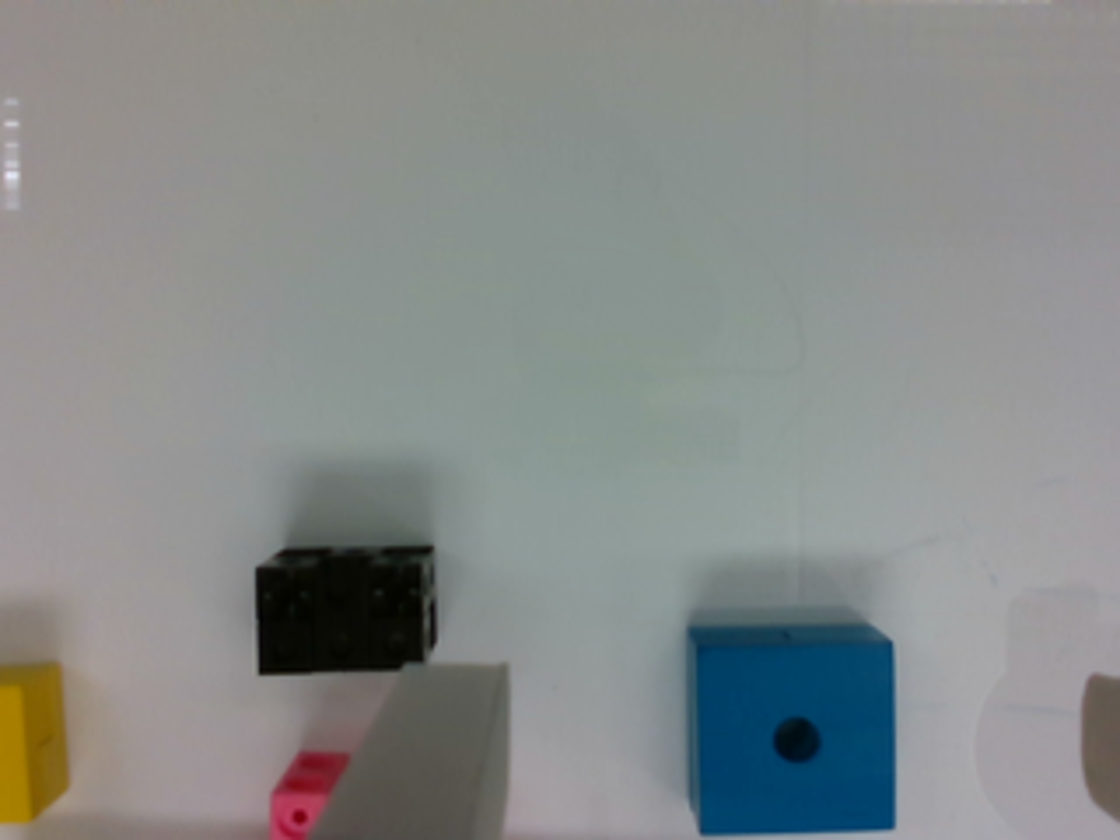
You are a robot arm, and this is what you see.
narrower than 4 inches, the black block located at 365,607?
yes
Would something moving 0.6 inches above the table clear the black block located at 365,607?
no
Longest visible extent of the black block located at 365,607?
2.4 inches
